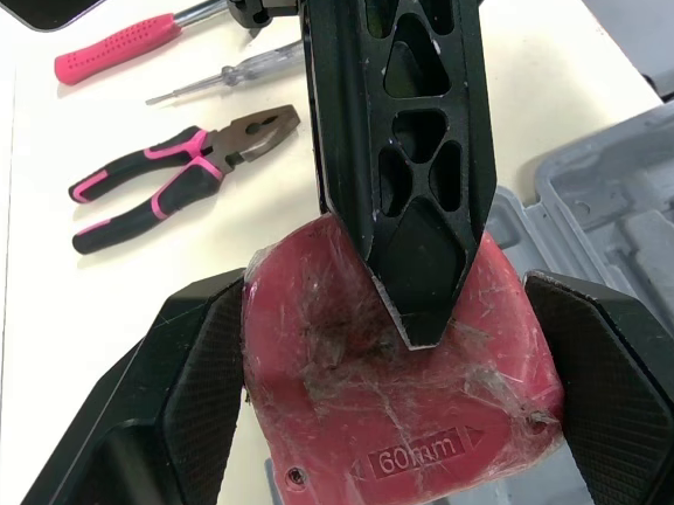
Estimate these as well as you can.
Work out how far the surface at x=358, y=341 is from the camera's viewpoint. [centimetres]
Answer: Estimated at 8.4 cm.
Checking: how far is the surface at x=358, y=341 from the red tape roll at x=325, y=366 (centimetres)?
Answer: Straight line: 0.8 cm.
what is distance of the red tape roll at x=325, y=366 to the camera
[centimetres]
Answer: 8.5 cm.
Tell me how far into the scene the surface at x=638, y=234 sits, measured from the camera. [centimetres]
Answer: Maybe 18.8 cm.
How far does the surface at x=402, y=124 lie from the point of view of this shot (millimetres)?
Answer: About 74 mm from the camera.
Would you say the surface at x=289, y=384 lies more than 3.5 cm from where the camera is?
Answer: Yes.
